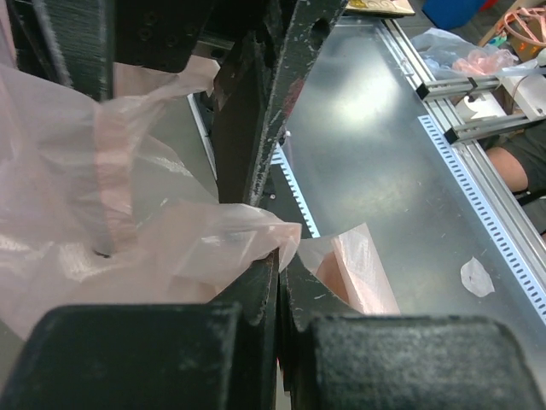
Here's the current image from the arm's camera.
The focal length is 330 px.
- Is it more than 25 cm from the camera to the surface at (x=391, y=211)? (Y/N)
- Y
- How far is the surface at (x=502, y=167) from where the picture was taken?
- ~73.4 cm
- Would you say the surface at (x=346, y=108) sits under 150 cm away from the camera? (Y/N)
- Y
